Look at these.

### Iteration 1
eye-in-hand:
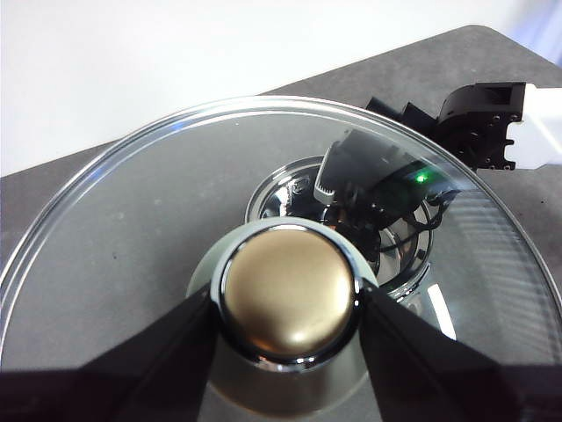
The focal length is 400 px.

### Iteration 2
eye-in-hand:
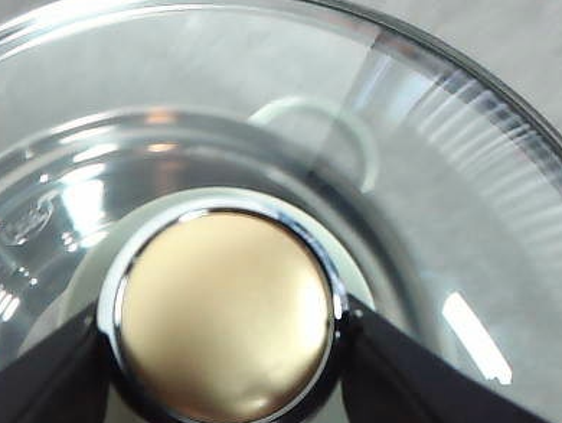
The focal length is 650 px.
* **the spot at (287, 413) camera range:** 10.6 centimetres
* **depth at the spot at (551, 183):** 22.3 centimetres
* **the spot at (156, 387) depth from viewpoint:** 10.4 centimetres
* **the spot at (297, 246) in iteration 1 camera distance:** 11.6 centimetres
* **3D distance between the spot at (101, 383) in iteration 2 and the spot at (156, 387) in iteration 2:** 1.6 centimetres
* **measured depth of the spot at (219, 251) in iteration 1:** 13.0 centimetres
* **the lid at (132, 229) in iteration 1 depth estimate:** 64.4 centimetres
